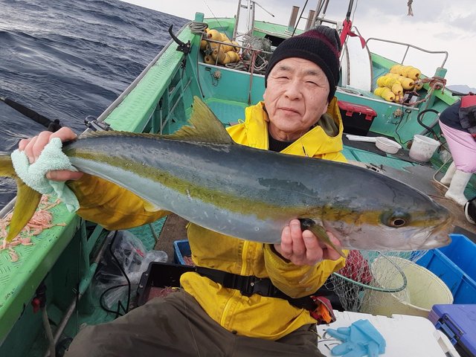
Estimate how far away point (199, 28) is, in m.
4.830
